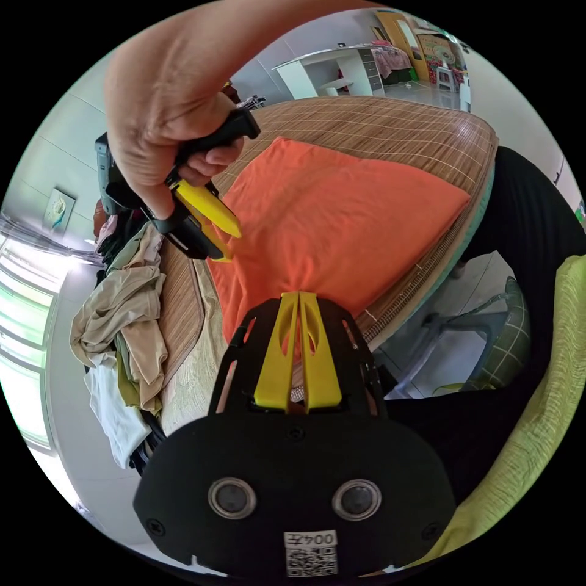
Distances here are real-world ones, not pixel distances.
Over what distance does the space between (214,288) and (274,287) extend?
189 mm

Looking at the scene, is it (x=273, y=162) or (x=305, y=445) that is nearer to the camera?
(x=305, y=445)

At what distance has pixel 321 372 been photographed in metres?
0.071

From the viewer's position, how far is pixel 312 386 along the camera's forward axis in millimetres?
66

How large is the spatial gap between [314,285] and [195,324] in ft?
0.972

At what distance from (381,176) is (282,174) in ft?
0.784

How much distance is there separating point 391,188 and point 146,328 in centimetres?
71.5

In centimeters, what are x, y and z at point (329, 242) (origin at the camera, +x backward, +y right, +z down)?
(-22.2, 4.8, -7.6)

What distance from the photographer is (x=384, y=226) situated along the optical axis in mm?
189

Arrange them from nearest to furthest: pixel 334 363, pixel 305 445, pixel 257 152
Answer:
pixel 305 445
pixel 334 363
pixel 257 152

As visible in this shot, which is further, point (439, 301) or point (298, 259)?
point (439, 301)

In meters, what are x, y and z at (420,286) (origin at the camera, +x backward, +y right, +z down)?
(-0.175, 0.152, -0.014)

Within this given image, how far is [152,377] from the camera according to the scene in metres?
0.350

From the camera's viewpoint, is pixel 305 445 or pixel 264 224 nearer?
pixel 305 445

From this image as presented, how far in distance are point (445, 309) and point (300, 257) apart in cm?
89.9

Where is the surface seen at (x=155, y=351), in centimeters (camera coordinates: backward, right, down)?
(-39.9, -41.2, 15.6)

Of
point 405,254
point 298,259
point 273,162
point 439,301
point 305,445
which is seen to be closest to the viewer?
point 305,445

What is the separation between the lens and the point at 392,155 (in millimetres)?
239

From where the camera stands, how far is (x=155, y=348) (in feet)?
1.326

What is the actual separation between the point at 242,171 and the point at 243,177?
0.105 feet

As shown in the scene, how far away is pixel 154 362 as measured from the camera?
1.237 ft

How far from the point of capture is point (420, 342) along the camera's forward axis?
0.674 m

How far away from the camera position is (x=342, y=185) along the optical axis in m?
0.250
